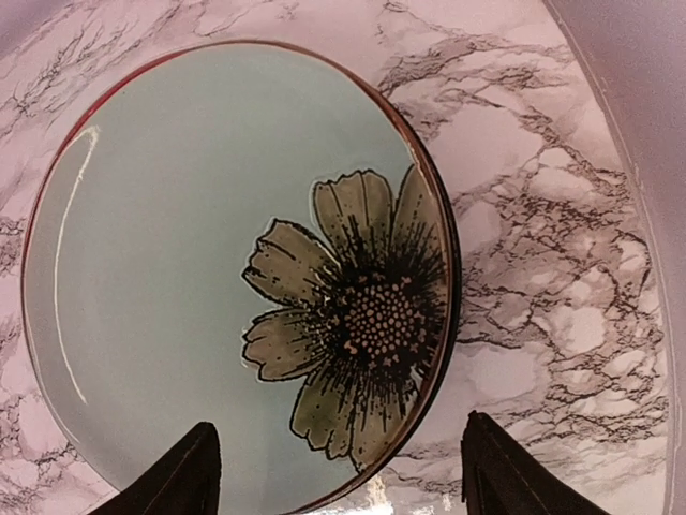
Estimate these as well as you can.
* **range to the pale green plate at [194, 269]:** 15 cm.
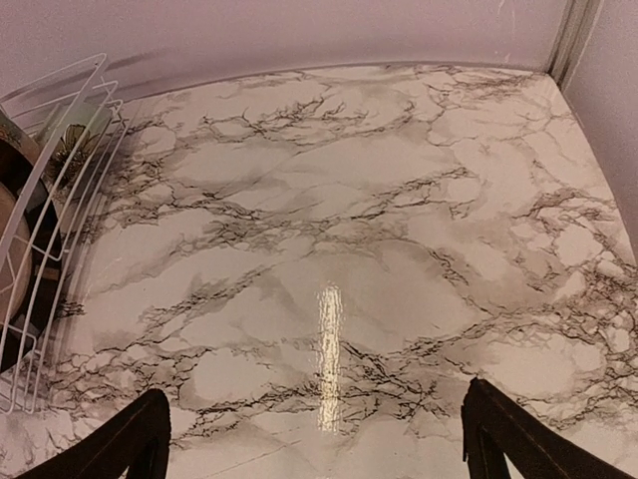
* **range to the spot at pixel [286, 327]:** 26 cm.
